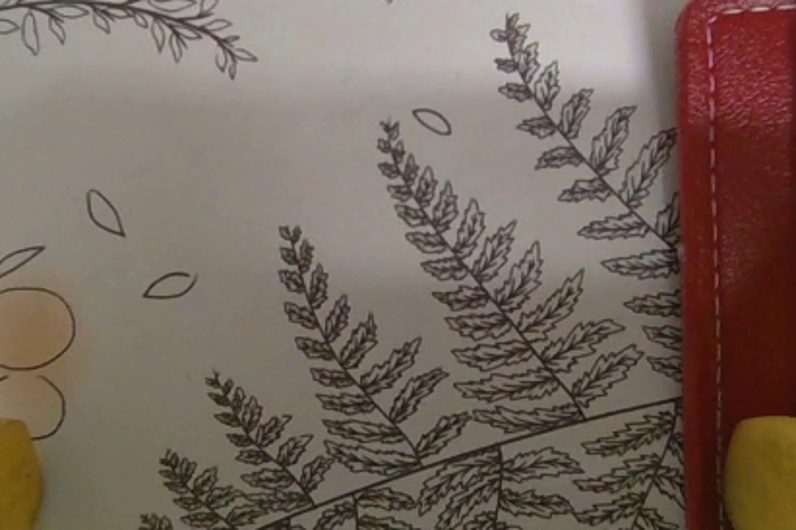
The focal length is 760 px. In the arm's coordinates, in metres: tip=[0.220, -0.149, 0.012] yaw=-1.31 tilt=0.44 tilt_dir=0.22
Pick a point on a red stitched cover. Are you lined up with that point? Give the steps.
Red stitched cover: pixel (740, 28)
Spot straight below the gripper: (410, 443)
Offset right in the picture ≈ 0.039 m
Offset up in the picture ≈ 0.051 m
Picture right, in the arm's axes = (cos(yaw), sin(yaw)) = (cos(-1.31), sin(-1.31)) = (0.258, -0.966)
Picture up, in the arm's axes = (-sin(yaw), cos(yaw)) = (0.966, 0.258)
Move = offset right × picture right + offset up × picture up = 0.039 × (0.258, -0.966) + 0.051 × (0.966, 0.258) = (0.059, -0.025) m
Goal = tip + move = (0.220, -0.149) + (0.059, -0.025) = (0.279, -0.174) m
Distance to move = √(0.059² + (-0.025)²) = 0.064 m
Lined up (within 0.02 m)? 0.064 ≥ 0.02, so no
